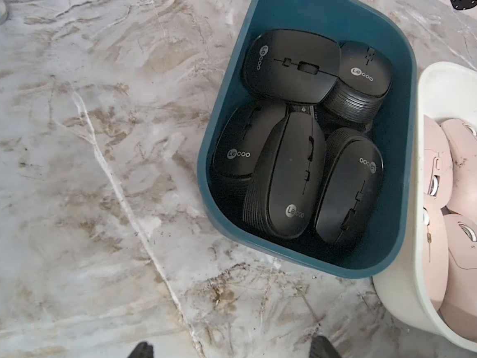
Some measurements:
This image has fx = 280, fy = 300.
### Of the teal bin near [293, 3] and the black mouse near [353, 159], which lies nearer to the camera?
black mouse

### Check the length of the black mouse near [353, 159]. Report lengths in centimeters. Just the number.
8.9

